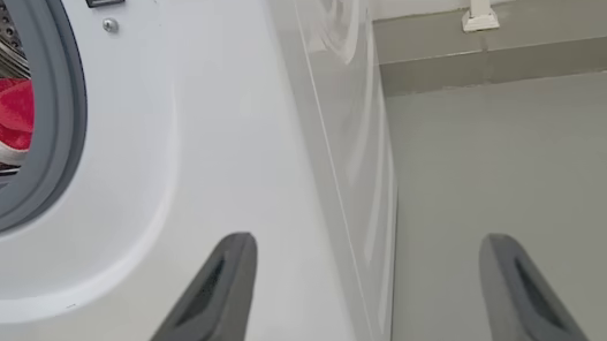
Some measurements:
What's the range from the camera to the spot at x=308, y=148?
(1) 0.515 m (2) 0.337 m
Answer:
(2) 0.337 m
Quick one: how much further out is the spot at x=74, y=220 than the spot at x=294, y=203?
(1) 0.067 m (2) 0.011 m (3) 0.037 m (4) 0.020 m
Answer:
(1) 0.067 m
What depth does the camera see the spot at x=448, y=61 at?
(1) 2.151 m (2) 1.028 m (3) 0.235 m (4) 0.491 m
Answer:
(2) 1.028 m
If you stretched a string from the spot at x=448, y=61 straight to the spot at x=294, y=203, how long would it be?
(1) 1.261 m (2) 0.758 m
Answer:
(2) 0.758 m
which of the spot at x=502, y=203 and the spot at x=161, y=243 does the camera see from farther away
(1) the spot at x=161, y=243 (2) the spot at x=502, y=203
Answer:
(2) the spot at x=502, y=203
